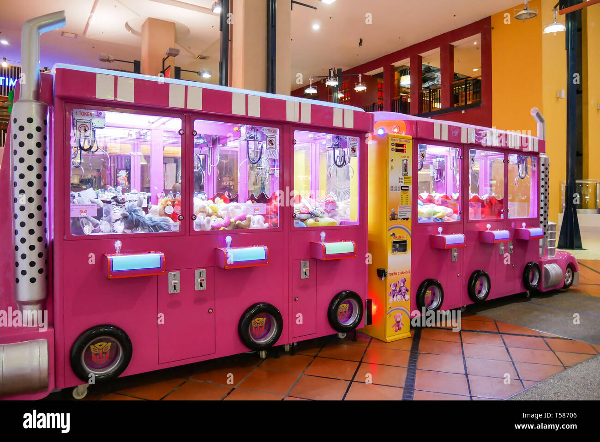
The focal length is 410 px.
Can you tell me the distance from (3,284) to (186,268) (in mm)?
1184

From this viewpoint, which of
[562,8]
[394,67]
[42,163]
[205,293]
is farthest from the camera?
[394,67]

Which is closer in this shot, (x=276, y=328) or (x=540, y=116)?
(x=276, y=328)

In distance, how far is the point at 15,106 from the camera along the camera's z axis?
2.55m

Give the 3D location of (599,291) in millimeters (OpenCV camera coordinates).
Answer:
(4527, 1068, 6141)

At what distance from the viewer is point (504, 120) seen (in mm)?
10016

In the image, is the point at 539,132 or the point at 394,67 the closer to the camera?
the point at 539,132

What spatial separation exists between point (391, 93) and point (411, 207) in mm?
10210

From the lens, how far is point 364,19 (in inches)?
398

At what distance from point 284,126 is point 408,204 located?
5.07 feet

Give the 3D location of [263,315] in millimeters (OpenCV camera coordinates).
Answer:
(-310, 800, 3434)

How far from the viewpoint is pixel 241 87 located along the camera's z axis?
4.57 m

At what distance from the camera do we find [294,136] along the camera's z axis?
3557mm

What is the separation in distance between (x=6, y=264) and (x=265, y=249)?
1782mm

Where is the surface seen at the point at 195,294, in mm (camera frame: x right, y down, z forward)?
(-807, 564, 3121)

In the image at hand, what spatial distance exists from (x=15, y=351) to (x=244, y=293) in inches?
61.3

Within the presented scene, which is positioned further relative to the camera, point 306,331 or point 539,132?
point 539,132

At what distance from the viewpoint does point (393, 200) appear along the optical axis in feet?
13.2

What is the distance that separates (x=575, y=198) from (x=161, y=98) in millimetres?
10305

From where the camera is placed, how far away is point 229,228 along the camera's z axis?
3.30 m

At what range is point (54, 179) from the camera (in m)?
2.62

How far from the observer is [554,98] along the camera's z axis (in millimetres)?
9539

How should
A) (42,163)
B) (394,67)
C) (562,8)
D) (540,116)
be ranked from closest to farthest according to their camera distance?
(42,163) < (540,116) < (562,8) < (394,67)
